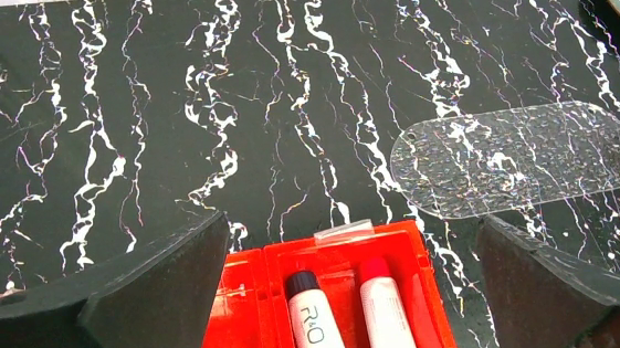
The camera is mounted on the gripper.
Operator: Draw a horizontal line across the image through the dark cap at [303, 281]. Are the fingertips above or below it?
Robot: The fingertips appear above the dark cap at [303, 281] in the image.
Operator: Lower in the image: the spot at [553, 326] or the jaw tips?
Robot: The spot at [553, 326] is lower in the image.
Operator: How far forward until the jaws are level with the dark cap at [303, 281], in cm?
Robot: It's 7.8 centimetres.
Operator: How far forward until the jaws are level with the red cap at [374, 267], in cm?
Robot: It's 9.1 centimetres.
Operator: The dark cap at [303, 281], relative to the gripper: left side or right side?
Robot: Pretty sure it's left.
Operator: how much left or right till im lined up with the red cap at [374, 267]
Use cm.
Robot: It's 1.7 centimetres right.
